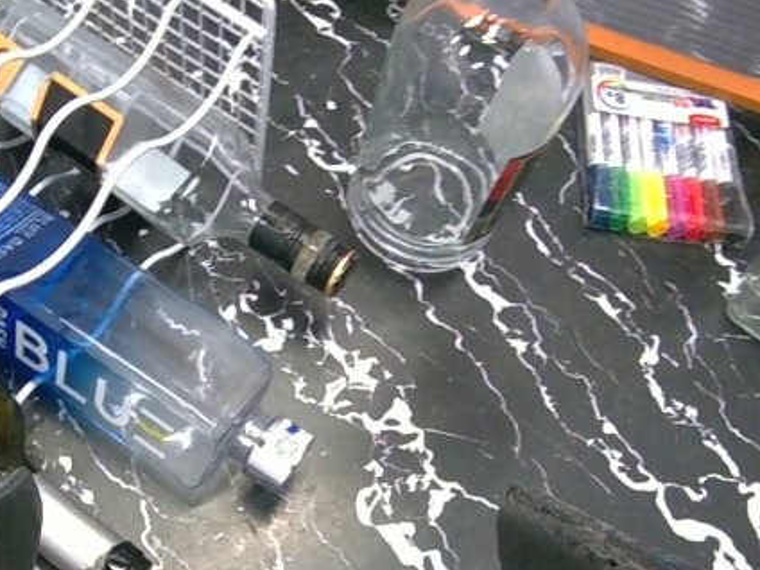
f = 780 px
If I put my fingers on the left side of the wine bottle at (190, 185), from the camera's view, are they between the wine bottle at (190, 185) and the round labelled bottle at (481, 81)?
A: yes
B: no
B
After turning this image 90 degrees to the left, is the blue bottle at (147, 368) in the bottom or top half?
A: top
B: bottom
B
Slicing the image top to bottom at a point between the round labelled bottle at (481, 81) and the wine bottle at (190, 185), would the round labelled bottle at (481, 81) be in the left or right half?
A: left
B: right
B
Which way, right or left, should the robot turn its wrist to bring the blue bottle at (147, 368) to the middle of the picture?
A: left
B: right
A
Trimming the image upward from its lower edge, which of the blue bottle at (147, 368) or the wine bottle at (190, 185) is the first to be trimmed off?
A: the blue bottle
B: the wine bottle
A
